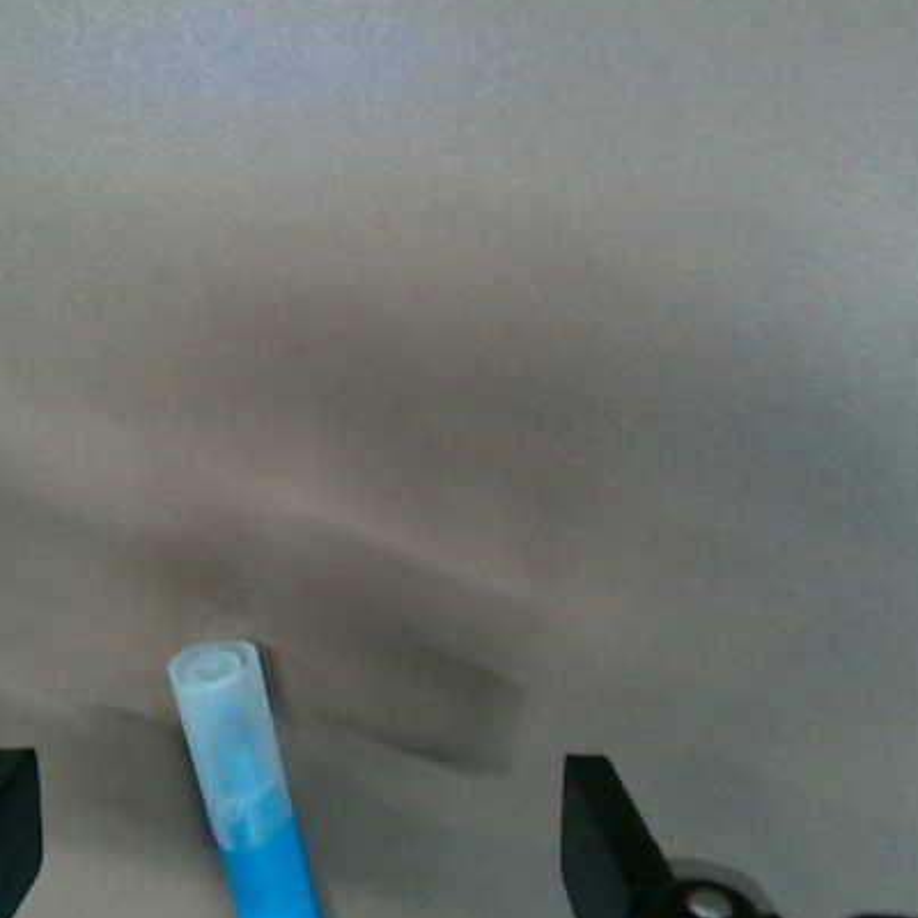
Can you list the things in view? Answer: In view are a blue pen-like object with a translucent end, two black gripper fingers and a greyish surface.
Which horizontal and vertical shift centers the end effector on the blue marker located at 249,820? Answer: left by 0.011 meters, down by 0.006 meters
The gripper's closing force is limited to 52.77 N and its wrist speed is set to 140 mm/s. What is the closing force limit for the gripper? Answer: The closing force limit is 52.77 N.
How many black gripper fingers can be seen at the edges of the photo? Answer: Two black gripper fingers can be seen.
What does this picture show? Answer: A blue cylindrical object with a translucent end, which looks like a marker or pen, lies on a plain greyish surface between two black gripper fingers.
